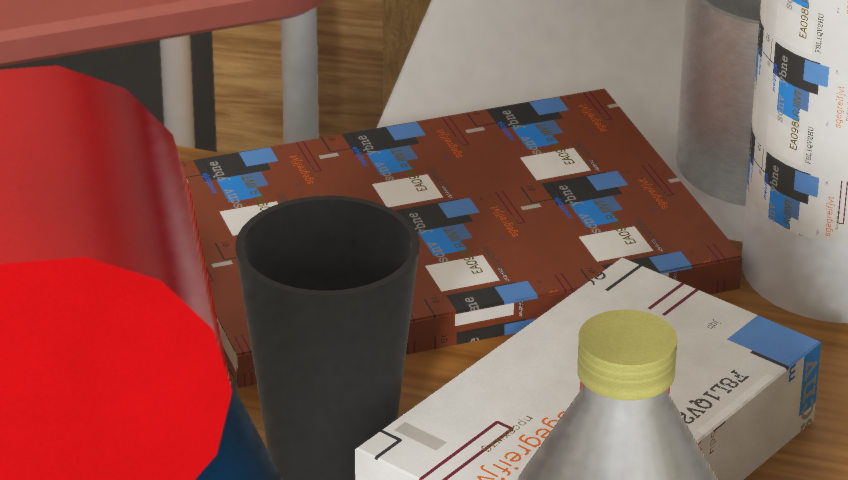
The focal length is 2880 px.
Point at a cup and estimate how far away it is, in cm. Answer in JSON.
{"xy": [331, 335], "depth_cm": 108.4}
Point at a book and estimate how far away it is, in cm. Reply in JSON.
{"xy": [477, 213], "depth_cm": 128.1}
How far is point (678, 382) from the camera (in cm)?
113.2
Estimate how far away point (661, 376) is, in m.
0.870
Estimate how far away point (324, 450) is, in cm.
112.0
